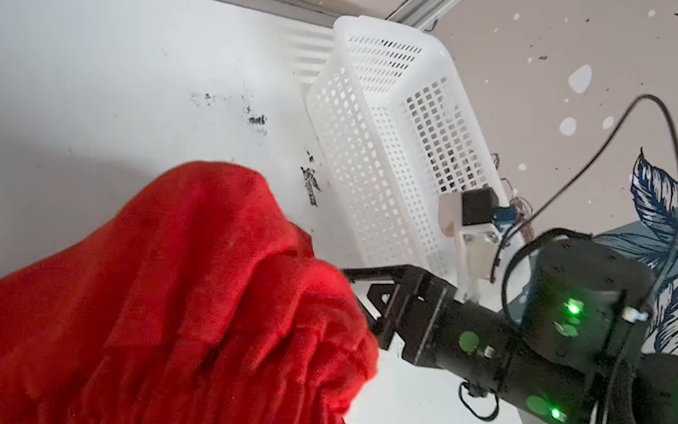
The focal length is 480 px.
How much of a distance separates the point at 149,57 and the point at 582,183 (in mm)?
596

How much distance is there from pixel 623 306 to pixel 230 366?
10.66 inches

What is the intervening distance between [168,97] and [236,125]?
3.10 inches

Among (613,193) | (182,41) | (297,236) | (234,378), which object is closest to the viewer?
(234,378)

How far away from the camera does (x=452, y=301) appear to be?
38.7cm

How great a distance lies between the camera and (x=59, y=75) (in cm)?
40.5

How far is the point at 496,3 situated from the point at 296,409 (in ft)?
2.63

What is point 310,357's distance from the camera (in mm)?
108

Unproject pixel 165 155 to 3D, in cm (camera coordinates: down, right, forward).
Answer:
(-4.7, -16.2, 45.0)

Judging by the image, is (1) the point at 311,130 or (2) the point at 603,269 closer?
(2) the point at 603,269

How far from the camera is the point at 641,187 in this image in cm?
67.3

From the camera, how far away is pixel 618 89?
682 millimetres

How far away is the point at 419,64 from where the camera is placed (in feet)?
2.37

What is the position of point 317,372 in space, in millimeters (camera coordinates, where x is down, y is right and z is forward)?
(34, -5, 107)

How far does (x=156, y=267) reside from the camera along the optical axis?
116mm

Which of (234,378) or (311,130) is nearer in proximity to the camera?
(234,378)

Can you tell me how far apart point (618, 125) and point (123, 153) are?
629 millimetres

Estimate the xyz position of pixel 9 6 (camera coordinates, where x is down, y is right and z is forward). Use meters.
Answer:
(-0.153, -0.266, 0.396)

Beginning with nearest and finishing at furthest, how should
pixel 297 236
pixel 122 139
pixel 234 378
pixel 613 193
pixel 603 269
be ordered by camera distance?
1. pixel 234 378
2. pixel 297 236
3. pixel 603 269
4. pixel 122 139
5. pixel 613 193

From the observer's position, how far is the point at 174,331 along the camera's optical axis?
110 mm

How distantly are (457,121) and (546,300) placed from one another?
45.2 cm

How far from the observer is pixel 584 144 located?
0.71 m

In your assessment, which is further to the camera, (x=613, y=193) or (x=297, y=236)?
(x=613, y=193)
